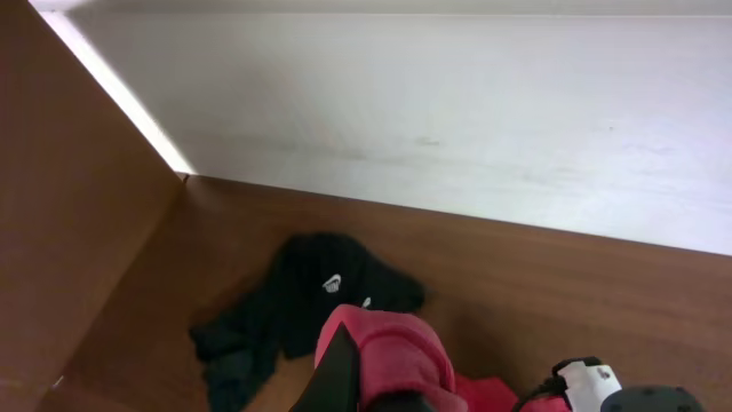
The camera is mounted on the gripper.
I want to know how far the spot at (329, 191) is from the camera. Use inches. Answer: 27.9 in
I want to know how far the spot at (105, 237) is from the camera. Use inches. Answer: 25.0 in
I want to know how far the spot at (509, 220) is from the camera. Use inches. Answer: 24.8 in
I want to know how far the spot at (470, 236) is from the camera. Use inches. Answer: 24.6 in
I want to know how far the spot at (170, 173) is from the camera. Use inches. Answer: 29.6 in
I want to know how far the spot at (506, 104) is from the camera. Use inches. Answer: 17.2 in
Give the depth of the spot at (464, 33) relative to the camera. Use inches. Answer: 15.0 in
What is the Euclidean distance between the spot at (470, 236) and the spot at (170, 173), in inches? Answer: 23.5 in
